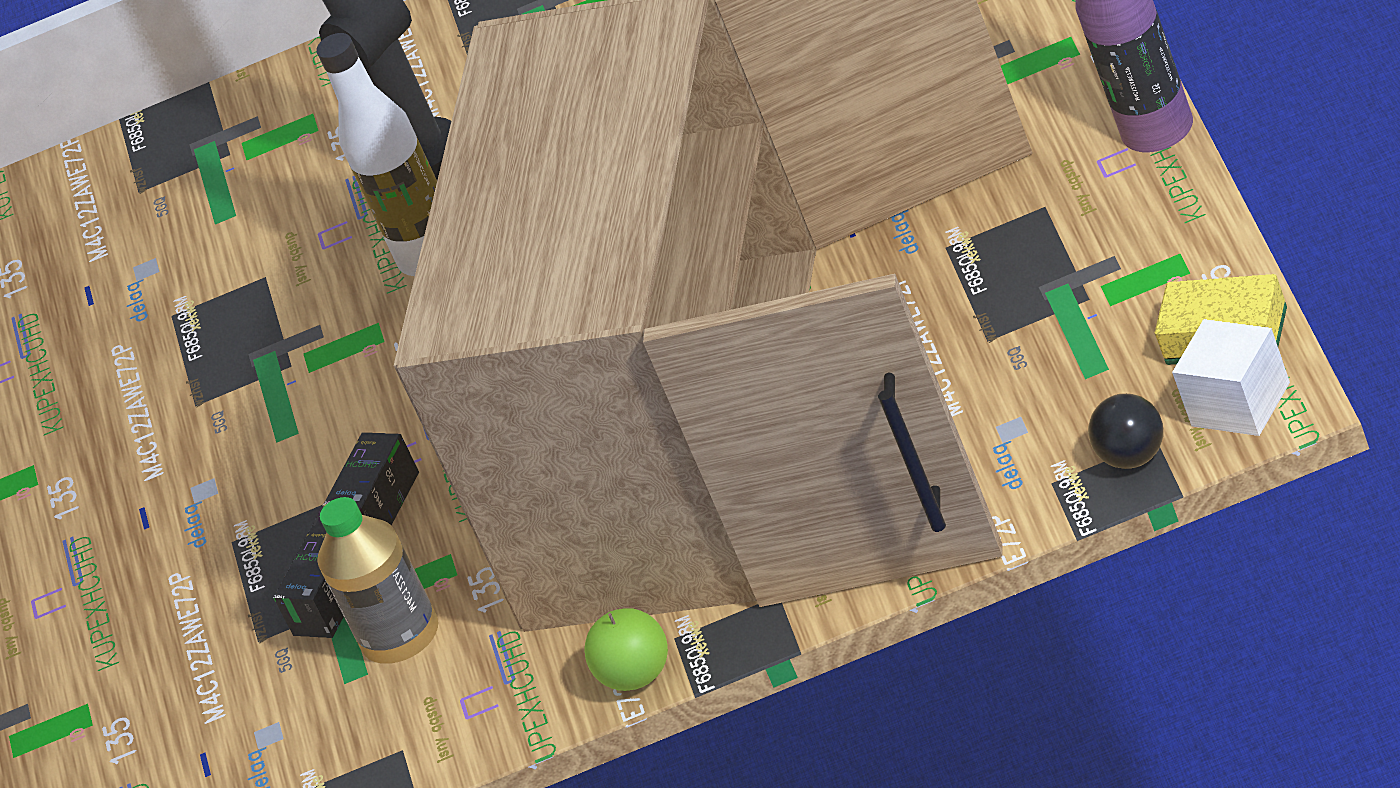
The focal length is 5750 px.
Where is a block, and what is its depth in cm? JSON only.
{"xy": [1231, 377], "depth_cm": 429.1}
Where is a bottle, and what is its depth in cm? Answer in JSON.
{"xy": [381, 152], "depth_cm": 469.0}
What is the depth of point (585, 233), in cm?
428.5
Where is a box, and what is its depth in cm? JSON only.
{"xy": [376, 496], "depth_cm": 453.8}
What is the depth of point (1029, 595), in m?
5.37
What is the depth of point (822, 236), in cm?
463.2
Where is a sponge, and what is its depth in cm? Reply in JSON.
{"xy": [1217, 305], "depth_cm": 438.8}
